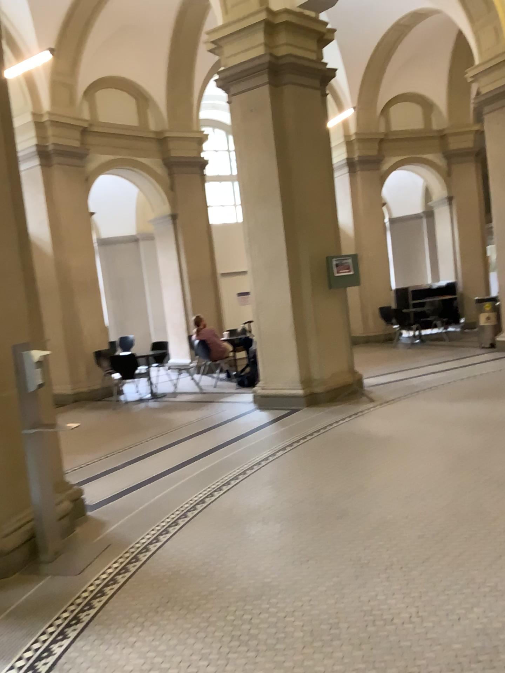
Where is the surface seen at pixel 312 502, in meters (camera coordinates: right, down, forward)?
(0.41, 1.15, 3.86)

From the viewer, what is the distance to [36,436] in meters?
3.43

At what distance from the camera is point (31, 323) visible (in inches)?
154

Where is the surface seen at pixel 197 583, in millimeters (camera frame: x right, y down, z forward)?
(-295, 1305, 2947)

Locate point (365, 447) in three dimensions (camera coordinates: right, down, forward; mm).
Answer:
(987, 990, 4953)

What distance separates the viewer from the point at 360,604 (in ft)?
8.47

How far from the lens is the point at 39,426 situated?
145 inches

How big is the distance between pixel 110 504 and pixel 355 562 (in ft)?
6.78

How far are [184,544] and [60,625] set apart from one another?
2.95 feet

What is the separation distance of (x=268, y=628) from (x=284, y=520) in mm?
1135

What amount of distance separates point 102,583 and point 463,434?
3.33m

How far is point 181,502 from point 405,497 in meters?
1.59

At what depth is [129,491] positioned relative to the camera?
4492mm

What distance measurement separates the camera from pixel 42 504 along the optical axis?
3.43 metres

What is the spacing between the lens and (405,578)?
2762 millimetres

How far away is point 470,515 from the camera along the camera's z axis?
3.37m

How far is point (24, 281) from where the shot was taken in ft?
12.5
